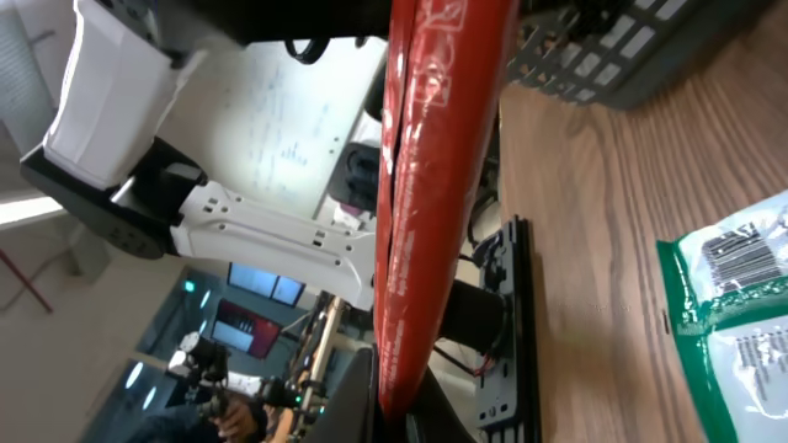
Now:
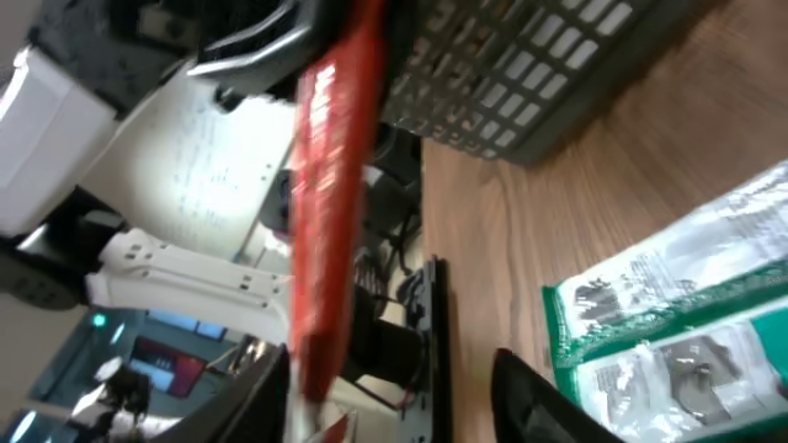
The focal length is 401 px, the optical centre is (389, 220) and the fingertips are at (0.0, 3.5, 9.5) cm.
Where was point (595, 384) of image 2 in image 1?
[736, 355]
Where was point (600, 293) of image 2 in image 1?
[741, 247]
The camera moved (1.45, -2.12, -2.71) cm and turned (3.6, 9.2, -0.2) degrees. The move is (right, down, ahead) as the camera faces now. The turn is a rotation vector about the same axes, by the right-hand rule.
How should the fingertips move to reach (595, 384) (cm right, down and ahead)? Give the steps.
Same point in image 1: (736, 355)
Lens distortion: small
Corrected for the turn = (736, 355) rotated by (-3.6, -9.2, 0.2) degrees = (642, 368)
Shift in x = 642 - 595 = 47 px
Pixels from centre = 642 - 389 = 253 px
Depth = (focal length · move right - pixels from centre · move ahead) / shift = (401 · 1.45 - 253 · (-2.71)) / 47 = (581.45 - (-685.63)) / 47 = 1267.08 / 47 = 27.0 cm
Right of the camera ≈ 14.0 cm
Down from the camera ≈ 11.2 cm
Offset = (right, down, depth) - fingertips = (14.0, 11.2, 27.0) - (0.0, 3.5, 9.5) = (14.0, 7.7, 17.5) cm
Would the fingertips close on that exact spot? no
